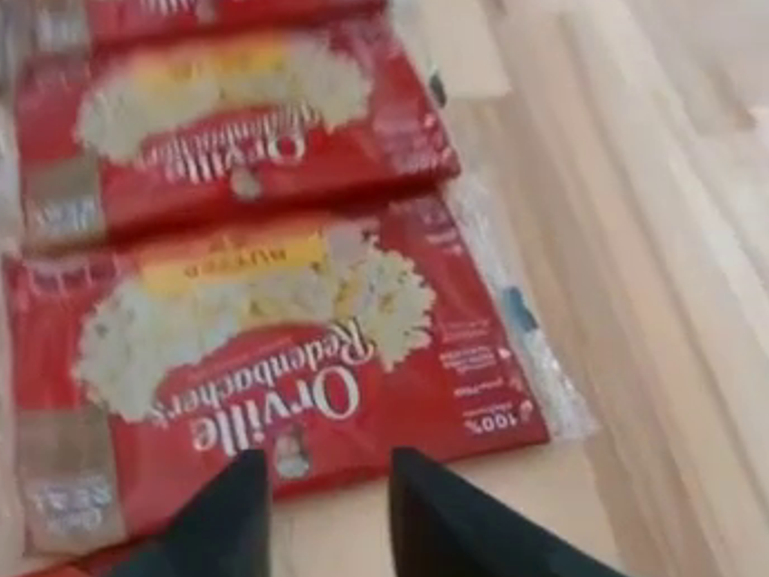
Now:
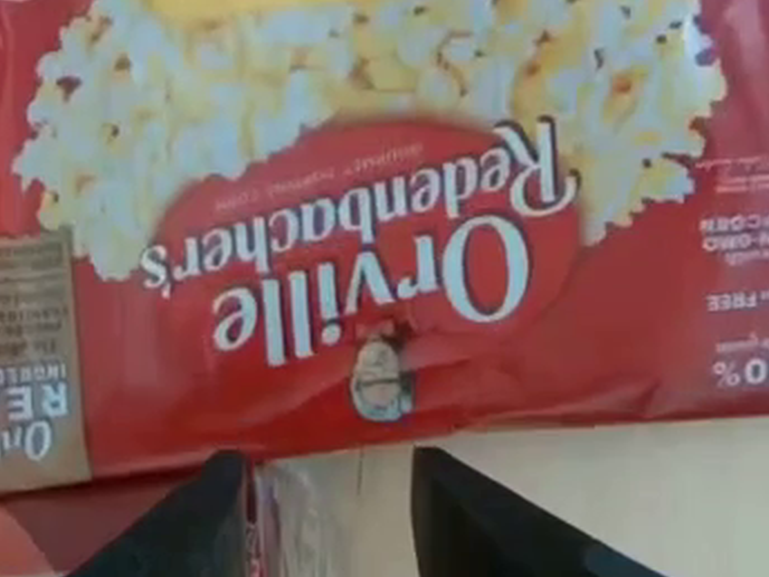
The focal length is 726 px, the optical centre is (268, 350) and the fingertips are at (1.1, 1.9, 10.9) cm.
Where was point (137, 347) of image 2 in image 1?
[150, 456]
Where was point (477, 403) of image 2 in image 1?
[345, 461]
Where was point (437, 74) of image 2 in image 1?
[293, 305]
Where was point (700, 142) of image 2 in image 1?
[429, 320]
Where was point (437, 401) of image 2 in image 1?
[323, 463]
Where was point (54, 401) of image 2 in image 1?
[101, 494]
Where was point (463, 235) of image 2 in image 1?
[321, 377]
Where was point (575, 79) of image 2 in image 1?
[362, 299]
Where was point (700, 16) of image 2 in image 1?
[415, 268]
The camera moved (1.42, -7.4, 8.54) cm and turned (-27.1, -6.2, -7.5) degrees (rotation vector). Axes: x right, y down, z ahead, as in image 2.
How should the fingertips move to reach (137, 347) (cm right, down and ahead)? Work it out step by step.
In image 1: (150, 456)
Lens distortion: small
Corrected for the turn = (150, 456) rotated by (27.1, 6.2, 7.5) degrees = (237, 92)
Parallax in y = 92 - 347 = -255 px
Pixels from centre = 92 - 350 = -258 px
Depth = (focal length × move down - pixels from centre × move ahead) / parallax = (726 × (-7.4) - (-258) × 8.54) / (-255) = (-5372.4 - (-2203.32)) / (-255) = -3169.08 / (-255) = 12.4 cm
Right of the camera = (x - centre x) × depth / focal length = (137 - 268) × 12.4 / 726 = -2.2 cm
Down from the camera = (y - centre y) × depth / focal length = (347 - 350) × 12.4 / 726 = -0.1 cm
Offset = (right, down, depth) - fingertips = (-2.2, -0.1, 12.4) - (1.1, 1.9, 10.9) = (-3.3, -2.0, 1.5) cm
Between the fingers? no
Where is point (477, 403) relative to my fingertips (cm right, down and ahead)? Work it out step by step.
In image 1: (345, 461)
Lens distortion: small
Corrected for the turn = (345, 461) rotated by (27.1, 6.2, 7.5) degrees = (439, 123)
Parallax in y = 123 - 403 = -280 px
Pixels from centre = 123 - 350 = -227 px
Depth = (focal length × move down - pixels from centre × move ahead) / parallax = (726 × (-7.4) - (-227) × 8.54) / (-280) = (-5372.4 - (-1938.58)) / (-280) = -3433.82 / (-280) = 12.3 cm
Right of the camera = (x - centre x) × depth / focal length = (477 - 268) × 12.3 / 726 = 3.5 cm
Down from the camera = (y - centre y) × depth / focal length = (403 - 350) × 12.3 / 726 = 0.9 cm
Offset = (right, down, depth) - fingertips = (3.5, 0.9, 12.3) - (1.1, 1.9, 10.9) = (2.4, -1.0, 1.4) cm
Between the fingers? no
